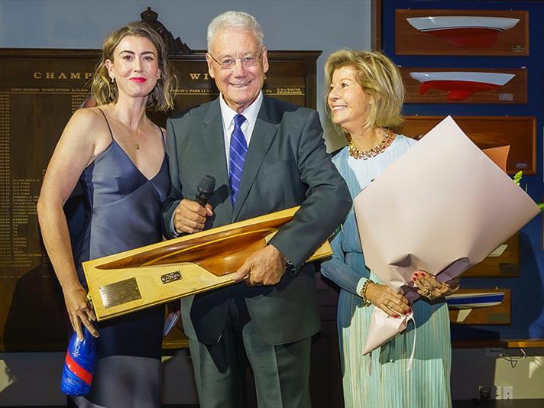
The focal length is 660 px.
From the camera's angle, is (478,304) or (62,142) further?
(478,304)

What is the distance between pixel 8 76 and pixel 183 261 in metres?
2.94

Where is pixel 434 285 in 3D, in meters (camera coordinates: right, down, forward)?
(0.49, 0.24, 1.99)

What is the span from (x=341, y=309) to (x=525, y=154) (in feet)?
8.61

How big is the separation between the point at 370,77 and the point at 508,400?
3132 mm

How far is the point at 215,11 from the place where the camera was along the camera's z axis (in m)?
4.37

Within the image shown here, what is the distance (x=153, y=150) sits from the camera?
2.19m

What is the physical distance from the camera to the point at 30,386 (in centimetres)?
433

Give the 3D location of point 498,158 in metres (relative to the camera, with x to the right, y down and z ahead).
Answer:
(0.70, -0.14, 2.04)

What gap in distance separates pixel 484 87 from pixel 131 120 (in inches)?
110

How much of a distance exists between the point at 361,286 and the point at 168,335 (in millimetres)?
2382

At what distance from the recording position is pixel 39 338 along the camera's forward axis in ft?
13.9

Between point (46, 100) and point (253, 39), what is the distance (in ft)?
8.88

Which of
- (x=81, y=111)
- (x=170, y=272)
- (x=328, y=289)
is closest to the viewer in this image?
(x=170, y=272)

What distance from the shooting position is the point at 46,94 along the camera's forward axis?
422cm

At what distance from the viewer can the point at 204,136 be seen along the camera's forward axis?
6.34 ft

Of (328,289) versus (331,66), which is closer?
(331,66)

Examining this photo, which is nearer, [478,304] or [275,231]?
[275,231]

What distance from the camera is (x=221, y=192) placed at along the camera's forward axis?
1.88 m

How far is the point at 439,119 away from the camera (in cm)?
428

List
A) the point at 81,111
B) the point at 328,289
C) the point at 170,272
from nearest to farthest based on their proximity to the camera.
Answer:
the point at 170,272, the point at 81,111, the point at 328,289

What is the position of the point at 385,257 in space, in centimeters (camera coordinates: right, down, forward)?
(33, 16, 194)

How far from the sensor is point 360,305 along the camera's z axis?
2.17 metres
